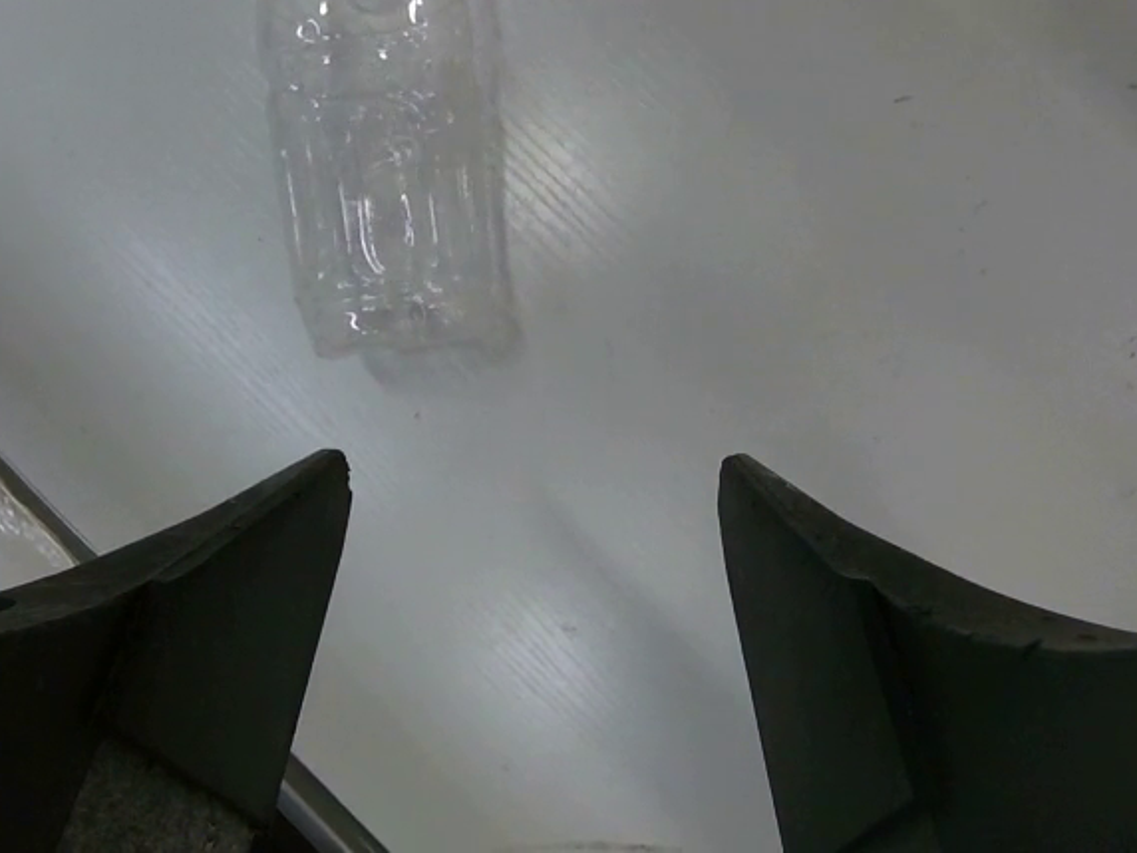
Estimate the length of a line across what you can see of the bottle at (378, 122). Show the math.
Physical span ≈ 8.7 cm
Endpoints: (271, 128), (496, 116)
Apparent span = √((496 − 271)² + (128 − 116)²) = 225 px
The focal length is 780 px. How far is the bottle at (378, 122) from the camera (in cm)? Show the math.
Depth = focal length × physical span ÷ apparent span = 780 × 8.7 ÷ 225 = 30.2 cm
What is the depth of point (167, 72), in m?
0.30
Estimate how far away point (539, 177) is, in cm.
28.7
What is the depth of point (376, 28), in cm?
29.1
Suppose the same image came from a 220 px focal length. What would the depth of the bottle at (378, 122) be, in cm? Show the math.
Depth = focal length × physical span ÷ apparent span = 220 × 8.7 ÷ 225 = 8.5 cm
